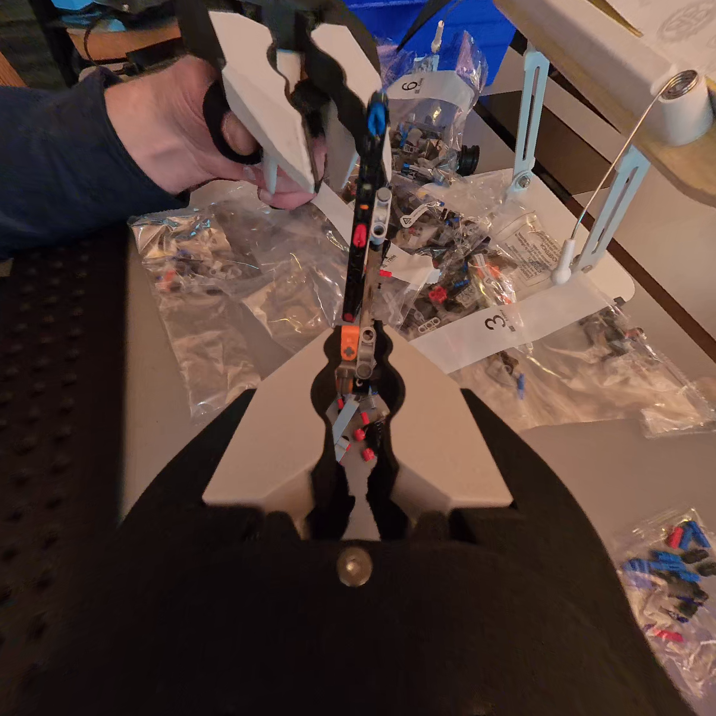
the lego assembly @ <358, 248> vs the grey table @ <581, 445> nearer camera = the lego assembly
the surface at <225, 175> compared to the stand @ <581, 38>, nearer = the stand @ <581, 38>
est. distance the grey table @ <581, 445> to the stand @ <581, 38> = 0.27 m
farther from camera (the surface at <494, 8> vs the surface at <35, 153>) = the surface at <494, 8>
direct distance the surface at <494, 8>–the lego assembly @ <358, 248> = 0.53 m
